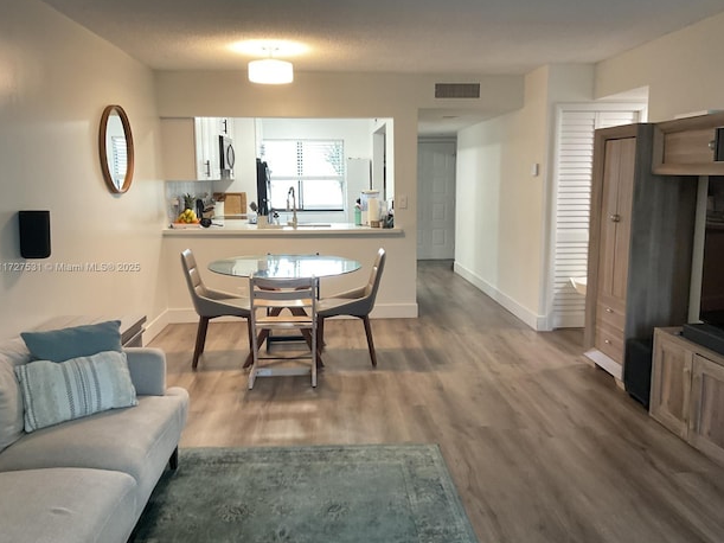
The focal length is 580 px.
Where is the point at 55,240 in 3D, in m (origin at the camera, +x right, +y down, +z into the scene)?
(-1.77, -0.18, 3.36)

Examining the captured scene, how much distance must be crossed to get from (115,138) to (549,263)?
3799mm

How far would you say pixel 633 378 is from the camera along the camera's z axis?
3631 millimetres

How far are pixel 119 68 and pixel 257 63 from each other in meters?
1.21

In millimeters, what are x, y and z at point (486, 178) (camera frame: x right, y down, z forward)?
(1521, -1137, 7061)

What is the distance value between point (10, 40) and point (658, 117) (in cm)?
402

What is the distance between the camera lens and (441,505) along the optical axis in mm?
2515

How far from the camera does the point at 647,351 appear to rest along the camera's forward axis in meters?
3.48

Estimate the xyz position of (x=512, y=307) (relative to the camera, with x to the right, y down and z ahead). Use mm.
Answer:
(1586, 380, 6093)

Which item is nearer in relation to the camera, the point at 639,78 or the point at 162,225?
the point at 639,78

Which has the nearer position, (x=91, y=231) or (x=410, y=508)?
(x=410, y=508)

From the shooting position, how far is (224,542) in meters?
2.27

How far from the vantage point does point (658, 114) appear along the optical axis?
4060 millimetres

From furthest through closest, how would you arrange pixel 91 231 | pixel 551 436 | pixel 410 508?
pixel 91 231, pixel 551 436, pixel 410 508

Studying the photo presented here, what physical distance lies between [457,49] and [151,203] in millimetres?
2970

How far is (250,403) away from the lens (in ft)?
12.1

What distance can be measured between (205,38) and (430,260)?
6519mm

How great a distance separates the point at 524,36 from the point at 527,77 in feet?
5.35

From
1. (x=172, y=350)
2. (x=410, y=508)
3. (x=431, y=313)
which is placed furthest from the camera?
(x=431, y=313)

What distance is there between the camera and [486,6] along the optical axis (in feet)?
10.8

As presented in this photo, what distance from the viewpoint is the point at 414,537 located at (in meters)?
2.29

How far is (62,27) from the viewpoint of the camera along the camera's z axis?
350 cm

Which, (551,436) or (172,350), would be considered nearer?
(551,436)
